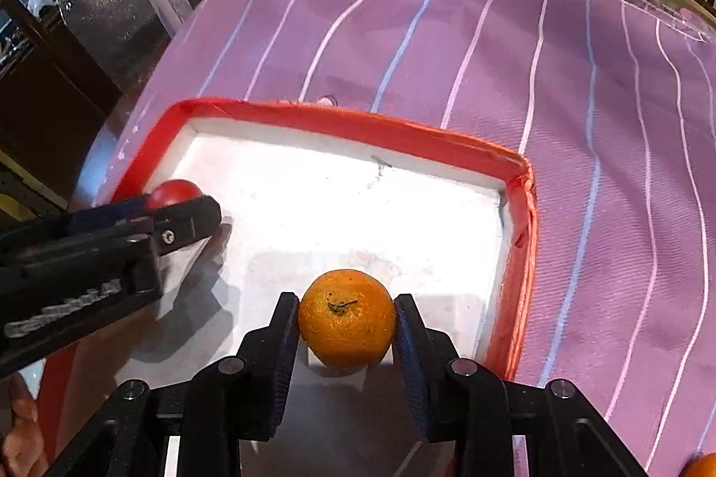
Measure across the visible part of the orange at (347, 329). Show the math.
Actual size ~ 3.6 cm
Edge pixels: (347, 268), (347, 368)
Apparent size = 368 - 268 = 100 px
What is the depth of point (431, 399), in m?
0.068
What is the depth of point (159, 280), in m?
0.081
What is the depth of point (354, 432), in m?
0.114
